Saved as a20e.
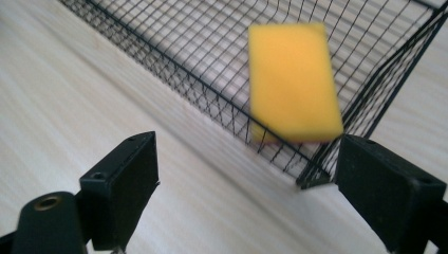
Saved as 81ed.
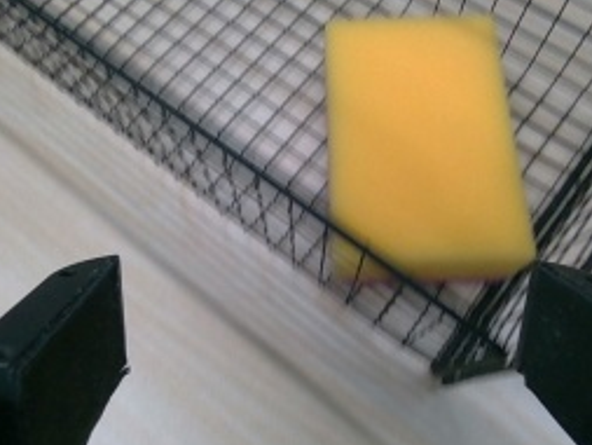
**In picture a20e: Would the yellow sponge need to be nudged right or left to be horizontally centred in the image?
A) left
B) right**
A

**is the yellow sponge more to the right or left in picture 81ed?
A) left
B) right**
B

